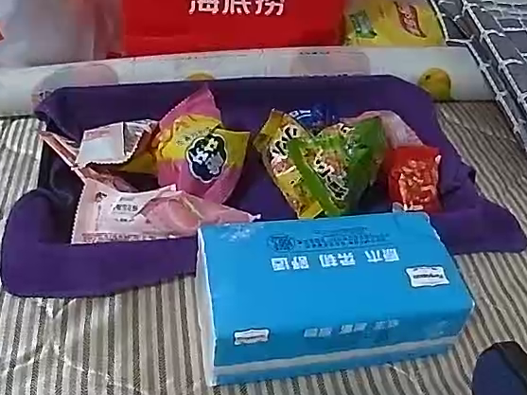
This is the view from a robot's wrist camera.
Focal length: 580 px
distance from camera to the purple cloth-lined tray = 36.6 cm
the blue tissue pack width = 9.3 cm
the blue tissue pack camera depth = 32.0 cm
